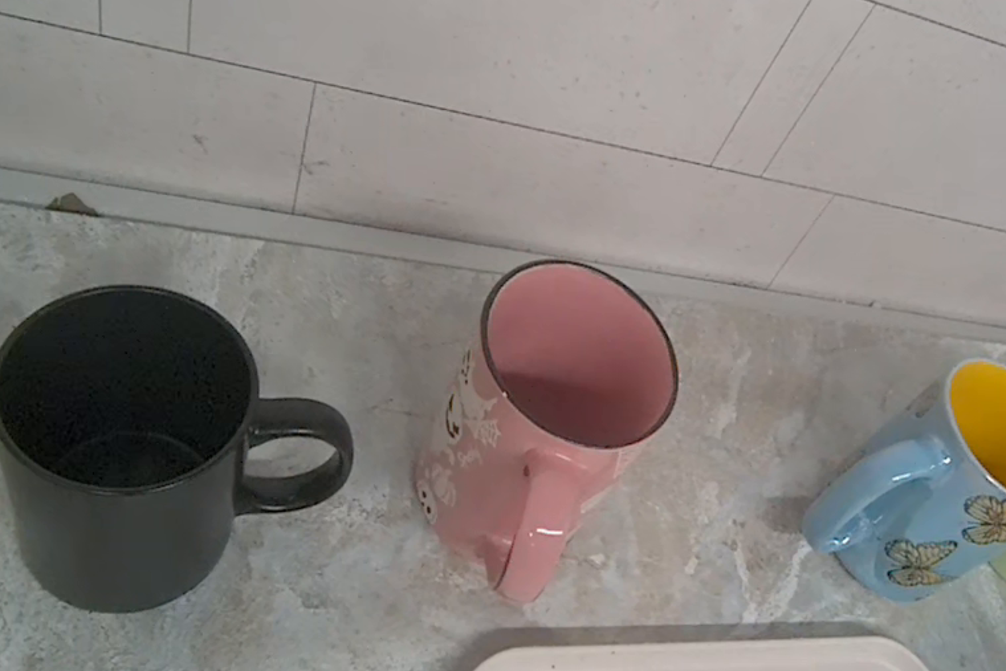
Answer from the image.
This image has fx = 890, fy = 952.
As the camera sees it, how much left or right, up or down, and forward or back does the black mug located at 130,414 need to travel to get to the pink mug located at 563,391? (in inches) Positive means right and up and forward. 6.9, 0.2, 2.1
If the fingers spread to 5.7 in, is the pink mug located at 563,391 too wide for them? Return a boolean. False
